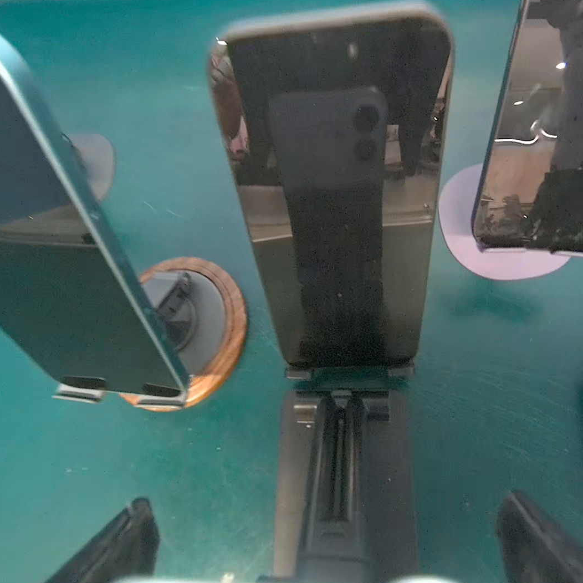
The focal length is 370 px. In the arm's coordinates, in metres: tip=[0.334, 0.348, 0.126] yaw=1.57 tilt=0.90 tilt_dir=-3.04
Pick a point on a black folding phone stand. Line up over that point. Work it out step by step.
Black folding phone stand: at (338, 486)
Where the gripper would land: (331, 506)
Error right in the image ≈ 0.002 m
Error up in the image ≈ 0.006 m
Image right, in the arm's axes = (cos(yaw), sin(yaw)) = (cos(1.57), sin(1.57)) = (0.001, 1.000)
Image up, in the arm's axes = (-sin(yaw), cos(yaw)) = (-1.000, 0.001)
Move = error right × image right + error up × image up = 0.002 × (0.001, 1.000) + 0.006 × (-1.000, 0.001) = (-0.006, 0.002) m
Goal = tip + move = (0.334, 0.348) + (-0.006, 0.002) = (0.328, 0.350) m
Length of the move = √((-0.006)² + 0.002²) = 0.006 m
Already lined up (within 0.02 m)? 0.006 < 0.02, so yes
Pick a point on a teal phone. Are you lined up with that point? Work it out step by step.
Teal phone: at (16, 198)
Where the gripper would land: (331, 506)
Error right in the image ≈ -0.081 m
Error up in the image ≈ 0.077 m
Image right, in the arm's axes = (cos(yaw), sin(yaw)) = (cos(1.57), sin(1.57)) = (0.001, 1.000)
Image up, in the arm's axes = (-sin(yaw), cos(yaw)) = (-1.000, 0.001)
Move = error right × image right + error up × image up = -0.081 × (0.001, 1.000) + 0.077 × (-1.000, 0.001) = (-0.077, -0.081) m
Goal = tip + move = (0.334, 0.348) + (-0.077, -0.081) = (0.257, 0.267) m
Length of the move = √((-0.077)² + (-0.081)²) = 0.112 m
Lined up (within 0.02 m)? 0.112 ≥ 0.02, so no
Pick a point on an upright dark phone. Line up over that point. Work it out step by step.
Upright dark phone: at (331, 198)
Where the gripper would land: (331, 506)
Error right in the image ≈ 0.006 m
Error up in the image ≈ 0.093 m
Image right, in the arm's axes = (cos(yaw), sin(yaw)) = (cos(1.57), sin(1.57)) = (0.001, 1.000)
Image up, in the arm's axes = (-sin(yaw), cos(yaw)) = (-1.000, 0.001)
Move = error right × image right + error up × image up = 0.006 × (0.001, 1.000) + 0.093 × (-1.000, 0.001) = (-0.093, 0.006) m
Goal = tip + move = (0.334, 0.348) + (-0.093, 0.006) = (0.241, 0.354) m
Length of the move = √((-0.093)² + 0.006²) = 0.093 m
Already lined up (within 0.02 m)? 0.093 ≥ 0.02, so no
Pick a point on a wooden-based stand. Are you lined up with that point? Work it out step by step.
Wooden-based stand: at (228, 319)
Where the gripper would land: (331, 506)
Error right in the image ≈ -0.066 m
Error up in the image ≈ 0.093 m
Image right, in the arm's axes = (cos(yaw), sin(yaw)) = (cos(1.57), sin(1.57)) = (0.001, 1.000)
Image up, in the arm's axes = (-sin(yaw), cos(yaw)) = (-1.000, 0.001)
Move = error right × image right + error up × image up = -0.066 × (0.001, 1.000) + 0.093 × (-1.000, 0.001) = (-0.093, -0.066) m
Goal = tip + move = (0.334, 0.348) + (-0.093, -0.066) = (0.241, 0.282) m
Length of the move = √((-0.093)² + (-0.066)²) = 0.114 m
Lined up (within 0.02 m)? 0.114 ≥ 0.02, so no
